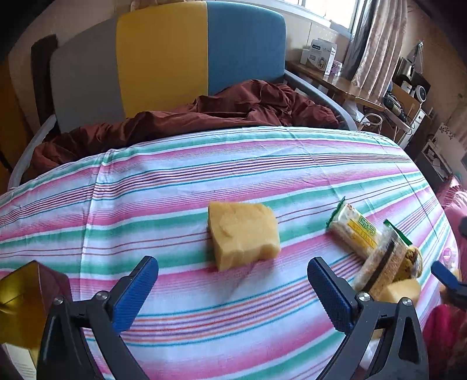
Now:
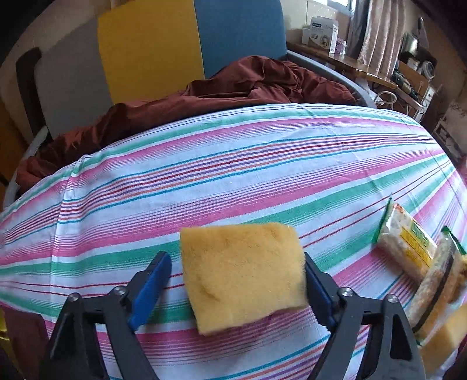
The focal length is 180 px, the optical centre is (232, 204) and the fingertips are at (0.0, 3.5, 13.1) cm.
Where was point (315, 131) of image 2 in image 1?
[294, 150]
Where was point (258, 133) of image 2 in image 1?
[252, 149]
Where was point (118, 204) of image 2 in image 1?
[151, 188]
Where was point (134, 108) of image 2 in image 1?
[159, 118]
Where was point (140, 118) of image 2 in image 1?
[164, 126]
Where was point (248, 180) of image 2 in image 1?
[243, 181]
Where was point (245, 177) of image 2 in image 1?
[241, 179]
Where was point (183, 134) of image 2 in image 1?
[198, 144]
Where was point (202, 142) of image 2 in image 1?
[212, 152]
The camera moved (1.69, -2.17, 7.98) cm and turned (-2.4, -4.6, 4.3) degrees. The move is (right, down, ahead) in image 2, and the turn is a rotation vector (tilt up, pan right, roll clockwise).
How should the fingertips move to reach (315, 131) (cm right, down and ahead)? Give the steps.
Match in image 1: (294, 150)
Lens distortion: too large to triangulate
Depth ≈ 19.6 cm
Right of the camera ≈ 10.6 cm
Down from the camera ≈ -9.2 cm
Offset = (right, down, depth) − fingertips = (10.6, -9.2, 19.6) − (0.0, 3.5, 13.1) = (10.6, -12.7, 6.5) cm
Is that point where the fingertips would close? no
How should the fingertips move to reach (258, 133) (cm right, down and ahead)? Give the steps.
Match in image 1: (252, 149)
Lens distortion: small
Without the rotation = (252, 149) rotated by (2.4, 4.6, -4.3) degrees = (263, 138)
Shift in x = 263 − 258 = 5 px, too small to triangulate
Depth ≈ 19.0 cm
Right of the camera ≈ 2.9 cm
Down from the camera ≈ -8.0 cm
Offset = (right, down, depth) − fingertips = (2.9, -8.0, 19.0) − (0.0, 3.5, 13.1) = (2.9, -11.5, 5.9) cm
Is that point where the fingertips would close? no
